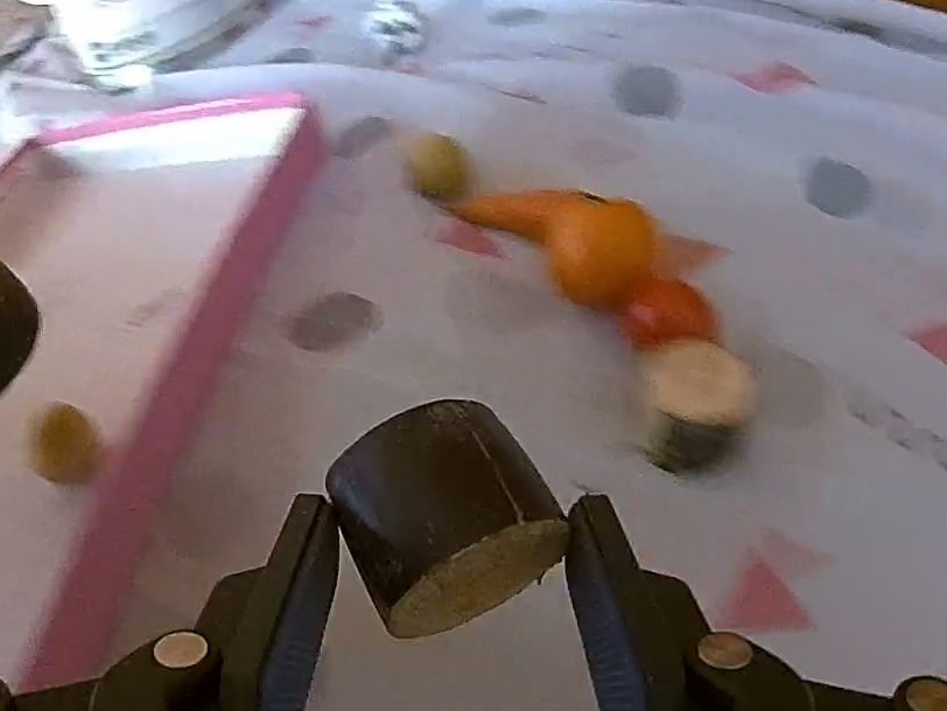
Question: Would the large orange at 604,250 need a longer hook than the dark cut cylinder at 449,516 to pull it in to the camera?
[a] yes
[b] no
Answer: a

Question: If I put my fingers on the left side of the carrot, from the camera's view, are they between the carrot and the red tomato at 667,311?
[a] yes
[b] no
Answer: b

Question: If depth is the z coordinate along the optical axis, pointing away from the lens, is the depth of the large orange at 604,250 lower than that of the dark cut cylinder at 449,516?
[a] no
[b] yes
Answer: a

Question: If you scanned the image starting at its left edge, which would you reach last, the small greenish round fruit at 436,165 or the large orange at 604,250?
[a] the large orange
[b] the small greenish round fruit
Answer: a

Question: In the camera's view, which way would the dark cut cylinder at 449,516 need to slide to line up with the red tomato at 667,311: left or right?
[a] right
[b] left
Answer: a

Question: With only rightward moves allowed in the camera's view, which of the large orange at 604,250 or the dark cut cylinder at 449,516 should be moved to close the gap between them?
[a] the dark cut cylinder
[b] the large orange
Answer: a

